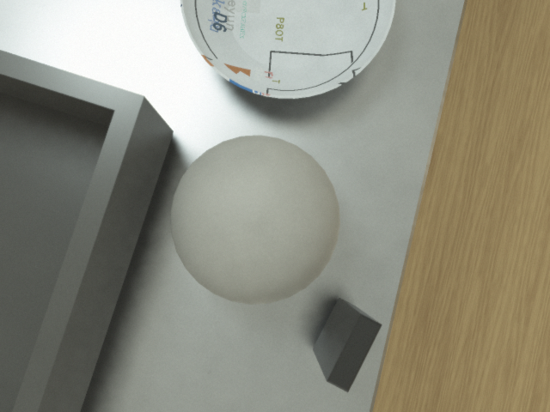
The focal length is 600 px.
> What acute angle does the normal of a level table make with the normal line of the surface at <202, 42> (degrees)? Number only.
59
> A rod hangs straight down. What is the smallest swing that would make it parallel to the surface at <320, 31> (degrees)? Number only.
90
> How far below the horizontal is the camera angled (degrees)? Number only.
86
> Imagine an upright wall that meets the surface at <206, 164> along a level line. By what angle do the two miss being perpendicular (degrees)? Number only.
53
